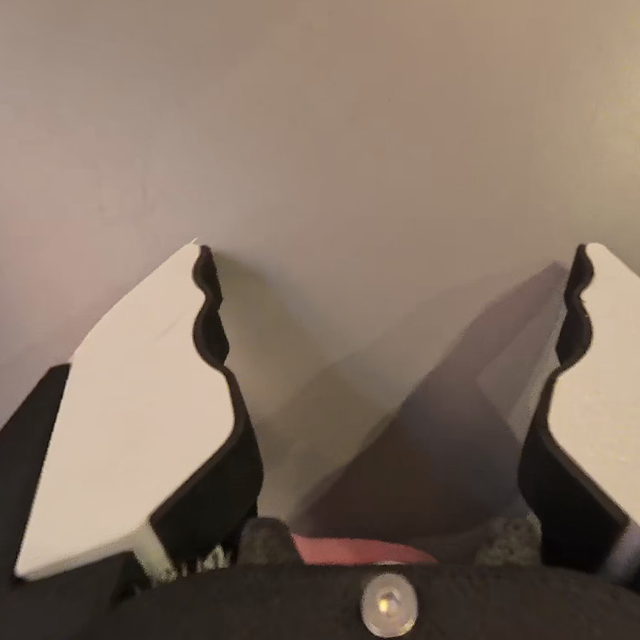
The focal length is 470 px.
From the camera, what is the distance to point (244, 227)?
14.6cm

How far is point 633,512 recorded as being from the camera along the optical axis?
5.8 centimetres

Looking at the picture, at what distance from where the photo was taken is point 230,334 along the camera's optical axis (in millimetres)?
146

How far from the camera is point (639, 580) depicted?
0.186ft

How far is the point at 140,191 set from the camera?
0.150 meters

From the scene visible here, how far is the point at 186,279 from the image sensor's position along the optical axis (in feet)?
0.361

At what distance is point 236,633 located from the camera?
0.171 ft

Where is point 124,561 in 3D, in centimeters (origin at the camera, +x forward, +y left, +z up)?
(6.5, 2.2, -2.8)

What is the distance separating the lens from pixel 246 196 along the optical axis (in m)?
0.146

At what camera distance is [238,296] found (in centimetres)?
14.6
